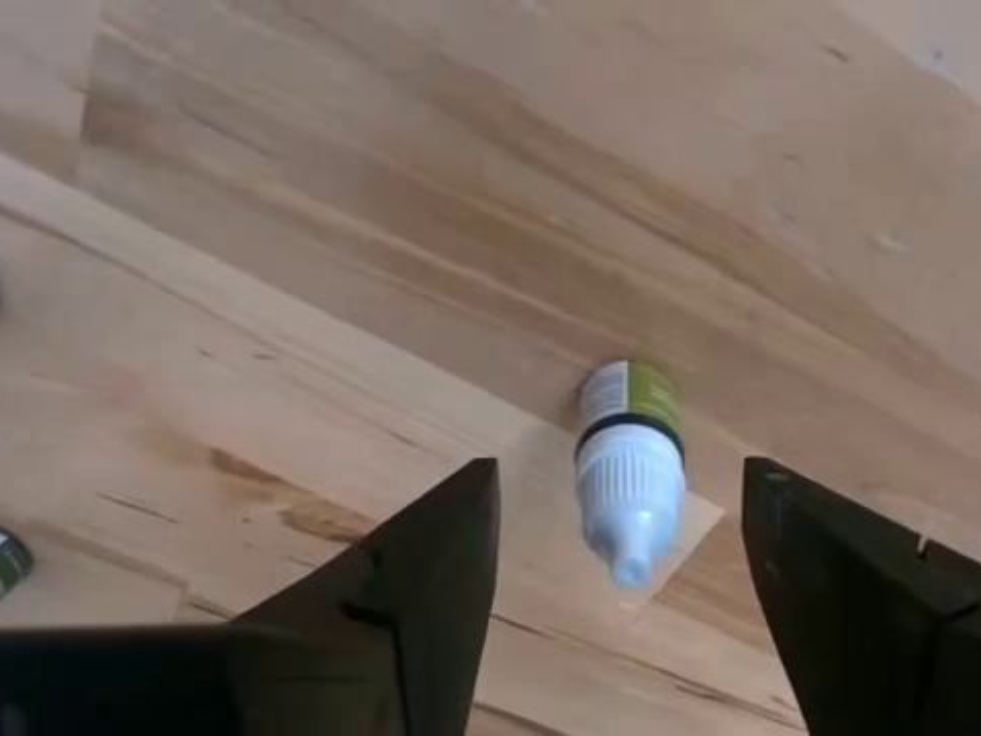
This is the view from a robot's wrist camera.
Guess the length of the white cap seen at (628, 458). Measure in inches. Number only. 1
